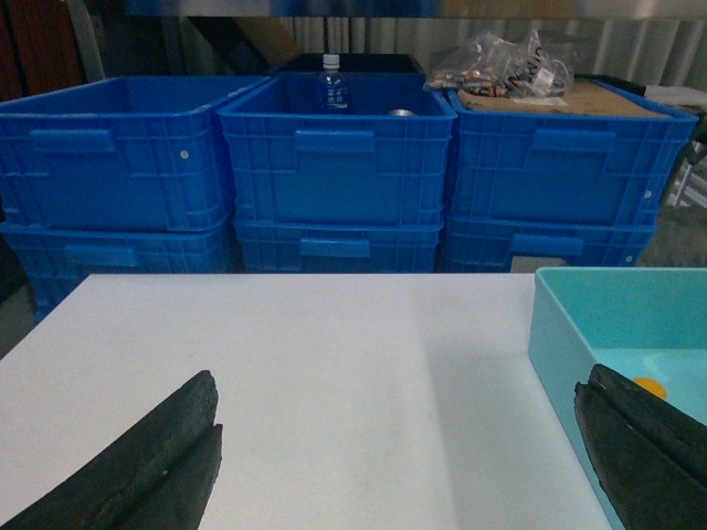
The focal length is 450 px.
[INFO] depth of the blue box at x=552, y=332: 41.0 cm
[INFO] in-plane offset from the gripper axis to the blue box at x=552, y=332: Right 16.5 cm / down 18.3 cm
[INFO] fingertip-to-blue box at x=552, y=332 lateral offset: Right 16.5 cm
